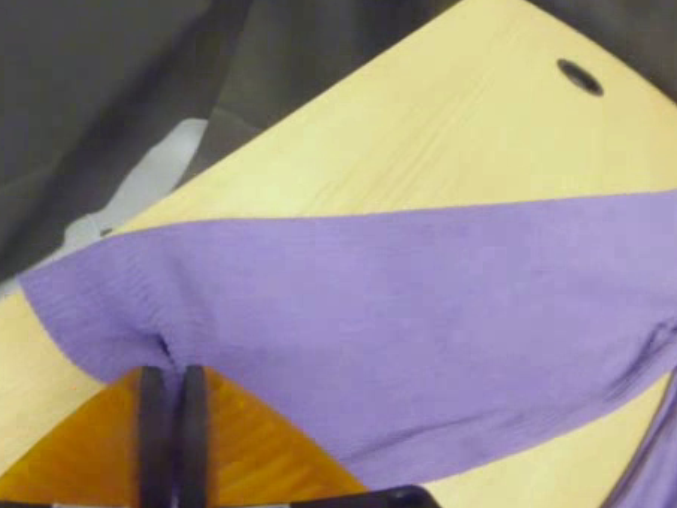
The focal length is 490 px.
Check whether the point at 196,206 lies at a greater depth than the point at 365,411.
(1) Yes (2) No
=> 1
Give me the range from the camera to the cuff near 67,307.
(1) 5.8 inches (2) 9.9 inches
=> 1
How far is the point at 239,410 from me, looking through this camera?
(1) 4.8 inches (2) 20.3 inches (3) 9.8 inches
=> 1
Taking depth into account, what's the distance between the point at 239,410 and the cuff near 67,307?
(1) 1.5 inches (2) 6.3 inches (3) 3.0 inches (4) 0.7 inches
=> 3
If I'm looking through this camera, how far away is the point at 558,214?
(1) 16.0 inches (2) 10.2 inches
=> 2
